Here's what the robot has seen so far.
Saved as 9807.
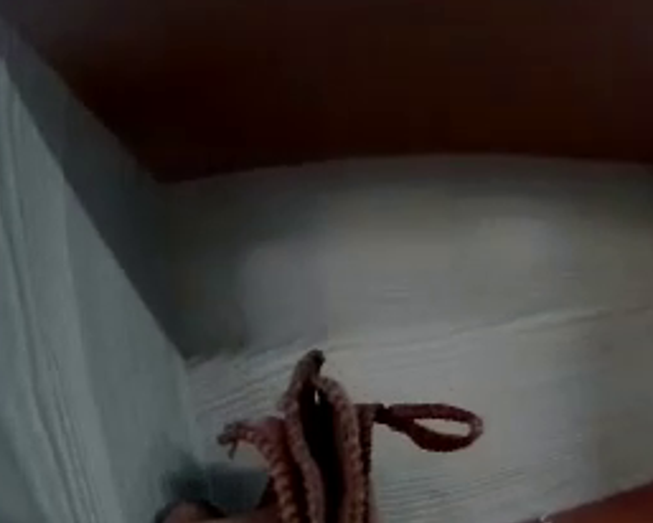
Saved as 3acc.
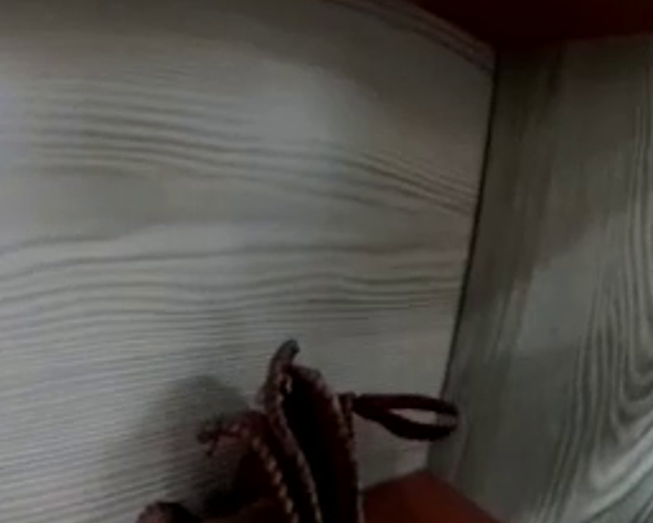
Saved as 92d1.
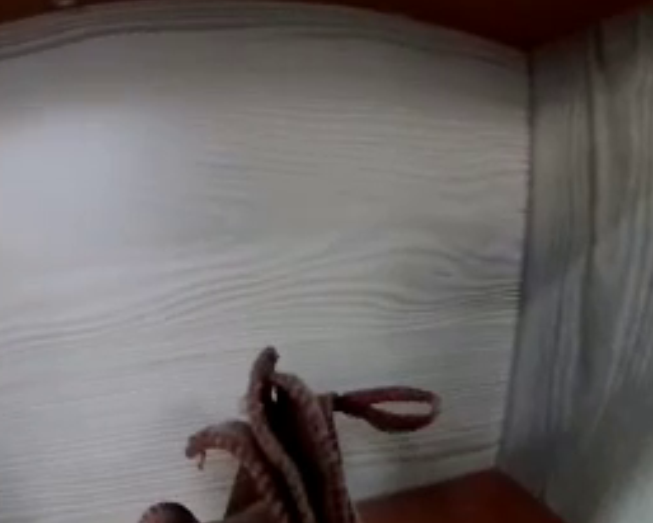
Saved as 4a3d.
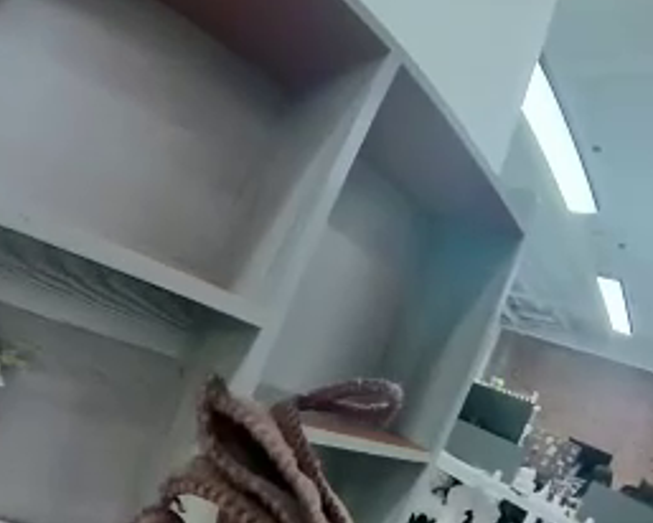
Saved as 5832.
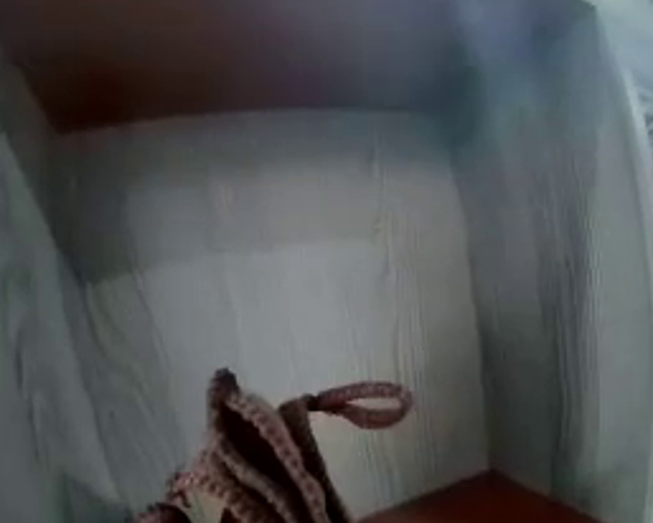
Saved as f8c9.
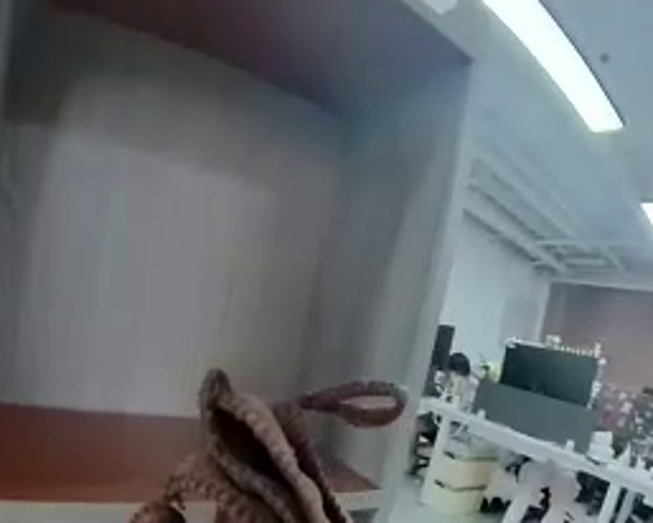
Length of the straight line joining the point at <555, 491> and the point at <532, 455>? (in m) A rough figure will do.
about 0.45 meters

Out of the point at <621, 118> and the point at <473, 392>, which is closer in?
the point at <621, 118>

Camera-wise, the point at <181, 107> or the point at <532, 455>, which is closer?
the point at <181, 107>

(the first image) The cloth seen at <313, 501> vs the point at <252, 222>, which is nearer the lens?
the cloth seen at <313, 501>

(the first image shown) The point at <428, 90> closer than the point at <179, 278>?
yes

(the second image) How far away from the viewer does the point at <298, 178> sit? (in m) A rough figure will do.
about 0.13 meters

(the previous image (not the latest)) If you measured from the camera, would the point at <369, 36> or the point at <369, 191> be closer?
the point at <369, 36>

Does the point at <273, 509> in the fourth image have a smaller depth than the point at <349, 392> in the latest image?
yes

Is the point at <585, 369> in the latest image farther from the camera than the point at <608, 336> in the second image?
yes

